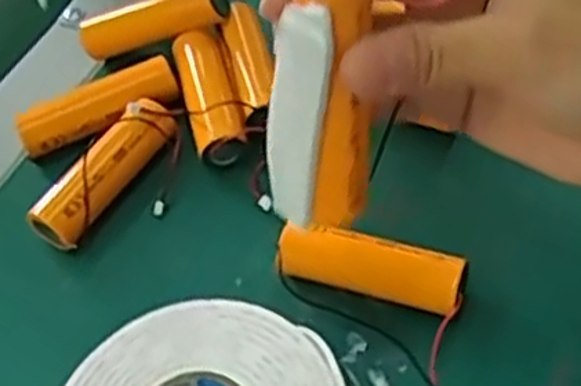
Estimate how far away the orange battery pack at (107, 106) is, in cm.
41.7
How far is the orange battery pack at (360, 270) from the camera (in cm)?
35.5
